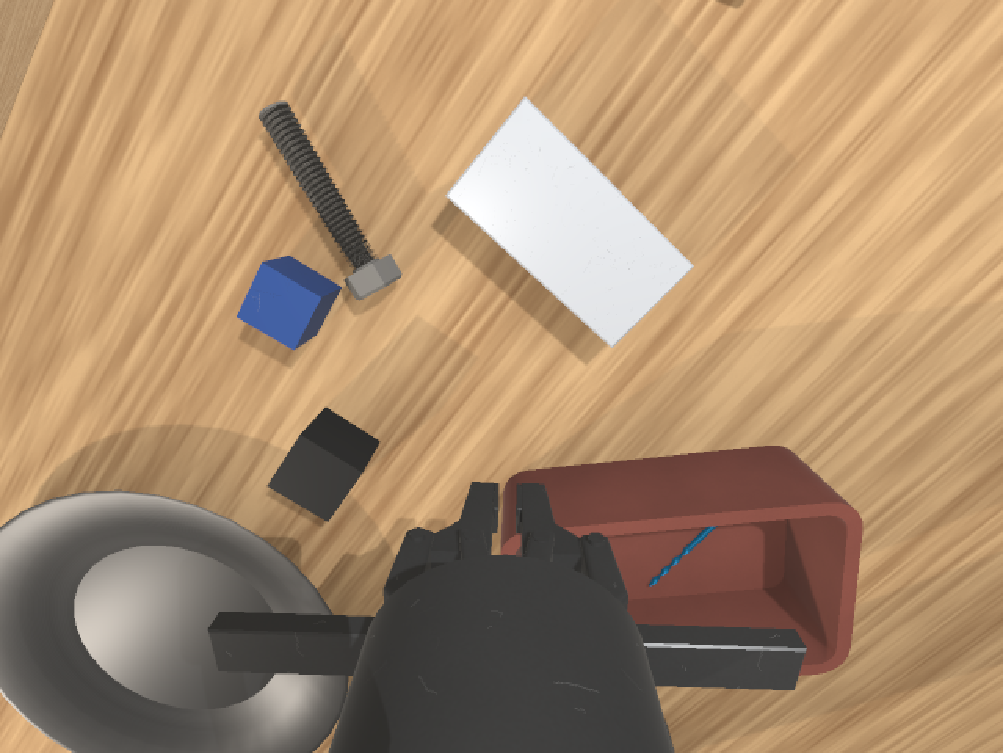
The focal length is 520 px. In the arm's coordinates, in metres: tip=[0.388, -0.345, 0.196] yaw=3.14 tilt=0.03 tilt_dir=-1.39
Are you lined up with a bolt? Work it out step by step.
Bolt: pixel (328, 203)
Going straight down, the gripper lands at: (511, 373)
Offset right in the image ≈ -0.090 m
Offset up in the image ≈ 0.091 m
Image right, in the arm's axes = (cos(yaw), sin(yaw)) = (cos(3.14), sin(3.14)) = (-1.000, 0.002)
Image up, in the arm's axes = (-sin(yaw), cos(yaw)) = (-0.002, -1.000)
Move = offset right × image right + offset up × image up = -0.090 × (-1.000, 0.002) + 0.091 × (-0.002, -1.000) = (0.090, -0.091) m
Target = tip + move = (0.388, -0.345) + (0.090, -0.091) = (0.478, -0.436) m
Distance to move = √(0.090² + (-0.091)²) = 0.128 m
Lined up (within 0.02 m)? 0.128 ≥ 0.02, so no
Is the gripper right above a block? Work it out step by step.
Block: pixel (568, 225)
Going straight down, the gripper lands at: (511, 373)
Offset right in the image ≈ 0.025 m
Offset up in the image ≈ 0.083 m
Image right, in the arm's axes = (cos(yaw), sin(yaw)) = (cos(3.14), sin(3.14)) = (-1.000, 0.002)
Image up, in the arm's axes = (-sin(yaw), cos(yaw)) = (-0.002, -1.000)
Move = offset right × image right + offset up × image up = 0.025 × (-1.000, 0.002) + 0.083 × (-0.002, -1.000) = (-0.025, -0.083) m
Target = tip + move = (0.388, -0.345) + (-0.025, -0.083) = (0.363, -0.428) m
Distance to move = √((-0.025)² + (-0.083)²) = 0.087 m
Lined up (within 0.02 m)? 0.087 ≥ 0.02, so no
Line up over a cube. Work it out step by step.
Cube: pixel (325, 463)
Going straight down, the gripper lands at: (511, 373)
Offset right in the image ≈ -0.097 m
Offset up in the image ≈ -0.040 m
Image right, in the arm's axes = (cos(yaw), sin(yaw)) = (cos(3.14), sin(3.14)) = (-1.000, 0.002)
Image up, in the arm's axes = (-sin(yaw), cos(yaw)) = (-0.002, -1.000)
Move = offset right × image right + offset up × image up = -0.097 × (-1.000, 0.002) + (-0.040) × (-0.002, -1.000) = (0.097, 0.040) m
Target = tip + move = (0.388, -0.345) + (0.097, 0.040) = (0.485, -0.305) m
Distance to move = √(0.097² + 0.040²) = 0.105 m
Lined up before the move (within 0.02 m)? 0.105 ≥ 0.02, so no
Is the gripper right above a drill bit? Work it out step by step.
Drill bit: pixel (684, 552)
Going straight down, the gripper lands at: (511, 373)
Offset right in the image ≈ 0.110 m
Offset up in the image ≈ -0.114 m
Image right, in the arm's axes = (cos(yaw), sin(yaw)) = (cos(3.14), sin(3.14)) = (-1.000, 0.002)
Image up, in the arm's axes = (-sin(yaw), cos(yaw)) = (-0.002, -1.000)
Move = offset right × image right + offset up × image up = 0.110 × (-1.000, 0.002) + (-0.114) × (-0.002, -1.000) = (-0.110, 0.114) m
Target = tip + move = (0.388, -0.345) + (-0.110, 0.114) = (0.278, -0.231) m
Distance to move = √((-0.110)² + 0.114²) = 0.158 m
Lined up (within 0.02 m)? 0.158 ≥ 0.02, so no
